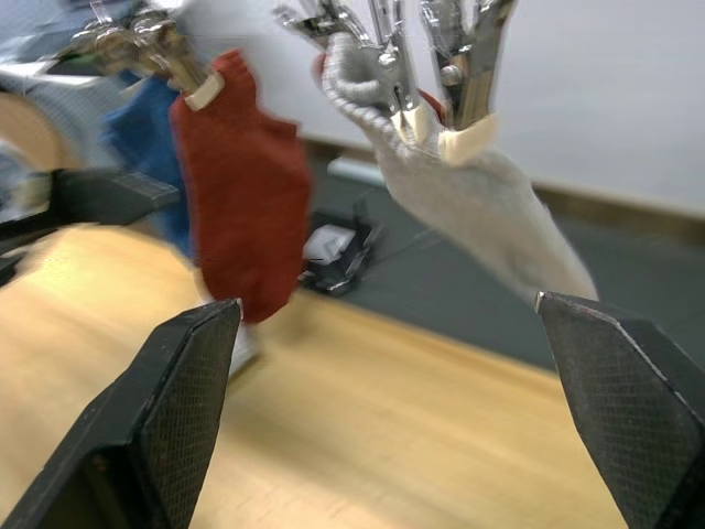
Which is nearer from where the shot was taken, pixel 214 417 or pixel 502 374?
pixel 214 417

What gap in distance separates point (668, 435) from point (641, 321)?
21 millimetres

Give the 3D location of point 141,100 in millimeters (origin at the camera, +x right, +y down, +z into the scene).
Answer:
(-131, -101, 265)

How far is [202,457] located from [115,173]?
0.591 feet

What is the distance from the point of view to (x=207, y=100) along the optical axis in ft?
0.850

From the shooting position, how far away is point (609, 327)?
0.076m

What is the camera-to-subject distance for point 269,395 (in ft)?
1.106

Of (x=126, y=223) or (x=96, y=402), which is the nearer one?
(x=96, y=402)

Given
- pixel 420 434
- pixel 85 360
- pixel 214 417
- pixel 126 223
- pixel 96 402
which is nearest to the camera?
pixel 96 402

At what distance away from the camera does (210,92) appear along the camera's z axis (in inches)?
10.12

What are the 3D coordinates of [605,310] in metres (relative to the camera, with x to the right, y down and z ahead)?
(0.048, 0.009, 0.081)

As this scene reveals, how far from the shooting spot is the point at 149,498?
6.1 cm

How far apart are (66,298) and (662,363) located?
523mm

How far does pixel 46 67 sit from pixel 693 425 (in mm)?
1339

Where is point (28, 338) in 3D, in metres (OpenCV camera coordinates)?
(-0.330, 0.077, 0.431)

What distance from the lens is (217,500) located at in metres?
0.298

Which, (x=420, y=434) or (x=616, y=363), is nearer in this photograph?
(x=616, y=363)

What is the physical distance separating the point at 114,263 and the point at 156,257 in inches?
2.09

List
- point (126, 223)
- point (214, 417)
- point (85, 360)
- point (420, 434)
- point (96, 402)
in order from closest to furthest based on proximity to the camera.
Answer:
point (96, 402) < point (214, 417) < point (126, 223) < point (420, 434) < point (85, 360)

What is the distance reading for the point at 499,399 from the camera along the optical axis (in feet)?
0.971

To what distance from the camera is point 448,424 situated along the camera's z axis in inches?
11.58

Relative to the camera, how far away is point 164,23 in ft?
0.741

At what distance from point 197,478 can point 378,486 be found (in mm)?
236
